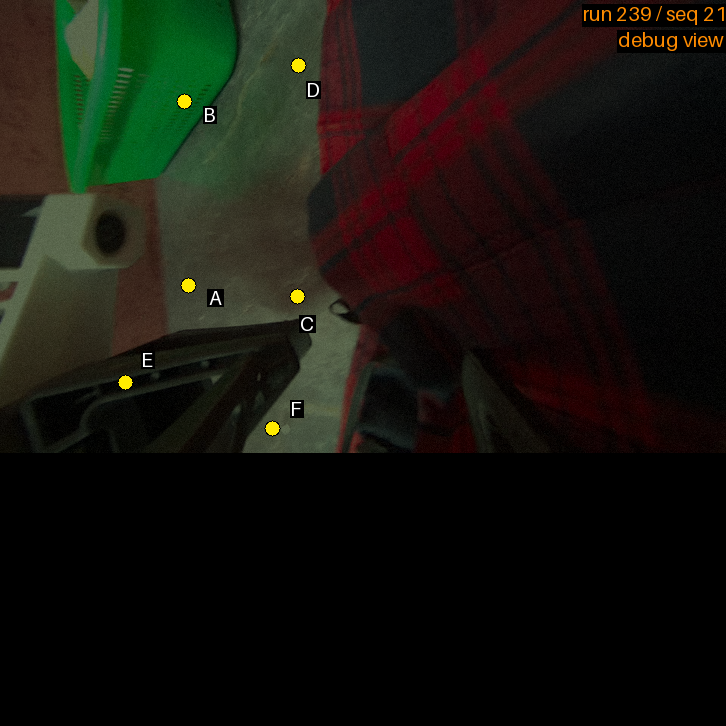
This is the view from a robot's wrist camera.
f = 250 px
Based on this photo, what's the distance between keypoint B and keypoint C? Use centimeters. 21.0
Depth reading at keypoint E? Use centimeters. 9.1
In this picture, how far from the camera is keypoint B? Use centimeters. 24.8
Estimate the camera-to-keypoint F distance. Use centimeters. 24.1
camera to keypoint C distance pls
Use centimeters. 20.4
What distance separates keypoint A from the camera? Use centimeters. 36.5
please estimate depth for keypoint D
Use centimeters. 18.8
